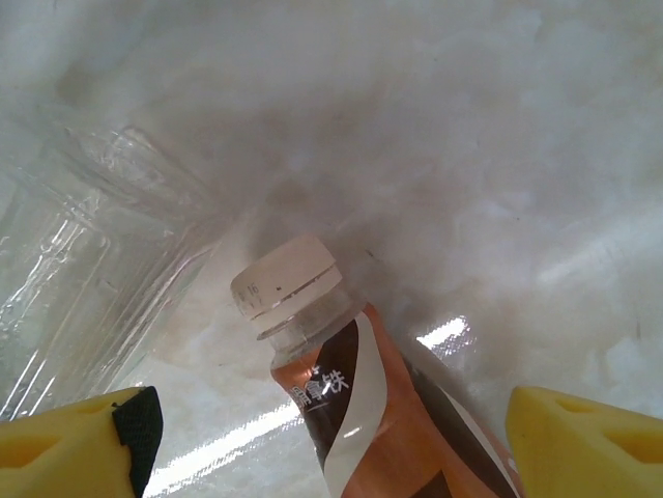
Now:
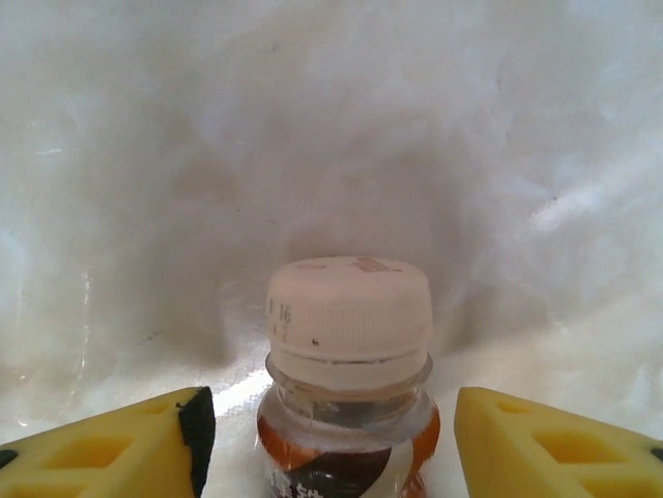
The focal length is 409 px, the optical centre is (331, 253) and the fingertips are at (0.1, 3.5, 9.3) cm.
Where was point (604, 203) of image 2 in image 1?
[555, 227]
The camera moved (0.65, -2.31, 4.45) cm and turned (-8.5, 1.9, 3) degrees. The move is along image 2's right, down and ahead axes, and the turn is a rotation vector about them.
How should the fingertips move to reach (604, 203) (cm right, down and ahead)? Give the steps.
In image 1: (555, 227)
Lens distortion: small
Corrected for the turn = (555, 227) rotated by (8.5, -1.9, -3) degrees = (539, 155)
Parallax in x = 539 - 604 = -65 px
Pixels from centre = 539 - 331 = 208 px
Depth = (focal length · move right - pixels from centre · move ahead) / parallax = (409 · 0.65 - 208 · 4.45) / (-65) = (265.85 - 925.6) / (-65) = -659.75 / (-65) = 10.2 cm
Right of the camera = (x - centre x) · depth / focal length = (604 - 331) · 10.2 / 409 = 6.8 cm
Down from the camera = (y - centre y) · depth / focal length = (203 - 253) · 10.2 / 409 = -1.2 cm
Offset = (right, down, depth) - fingertips = (6.8, -1.2, 10.2) - (0.1, 3.5, 9.3) = (6.7, -4.7, 0.9) cm
Between the fingers? no
